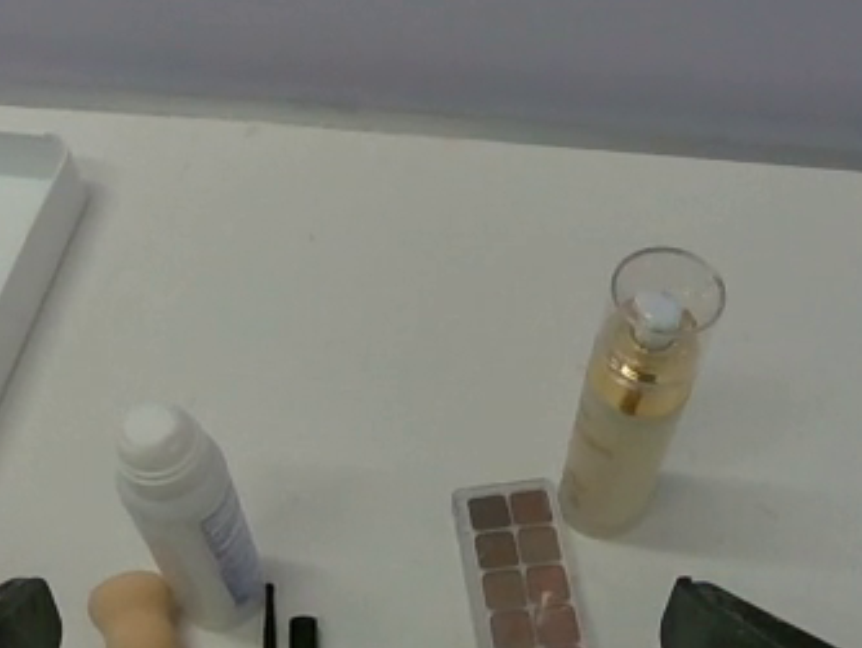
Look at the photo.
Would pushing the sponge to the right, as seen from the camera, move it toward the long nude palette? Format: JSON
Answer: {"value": "yes"}
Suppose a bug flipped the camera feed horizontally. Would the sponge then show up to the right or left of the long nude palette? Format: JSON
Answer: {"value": "right"}
